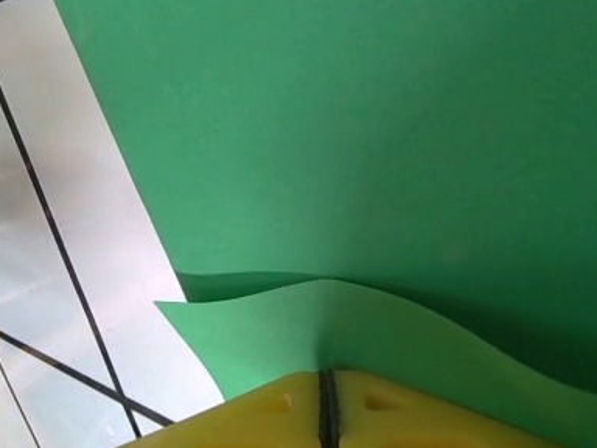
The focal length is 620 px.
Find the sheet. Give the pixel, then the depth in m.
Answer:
(443, 30), 0.057 m

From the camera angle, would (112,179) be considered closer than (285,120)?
No

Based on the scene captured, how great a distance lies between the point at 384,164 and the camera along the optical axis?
6.9 cm

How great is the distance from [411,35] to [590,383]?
0.135 feet

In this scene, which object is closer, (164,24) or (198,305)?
(164,24)

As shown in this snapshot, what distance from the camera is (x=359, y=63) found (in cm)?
6.5

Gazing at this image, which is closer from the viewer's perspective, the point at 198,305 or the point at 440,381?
the point at 440,381

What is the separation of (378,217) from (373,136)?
0.011 m

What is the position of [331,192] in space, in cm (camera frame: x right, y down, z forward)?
(0.4, -0.4, 7.7)

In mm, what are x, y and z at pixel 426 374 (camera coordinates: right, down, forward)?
(17, 19, 80)

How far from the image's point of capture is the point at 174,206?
0.340ft

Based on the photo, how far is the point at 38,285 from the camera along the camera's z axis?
0.555 ft

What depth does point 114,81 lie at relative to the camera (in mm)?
99

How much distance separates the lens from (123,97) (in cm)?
9.9

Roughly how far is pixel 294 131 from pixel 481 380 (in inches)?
1.48

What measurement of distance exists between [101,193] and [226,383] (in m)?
0.043

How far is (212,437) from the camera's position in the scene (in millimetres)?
73

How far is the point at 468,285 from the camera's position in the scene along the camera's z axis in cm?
7.0
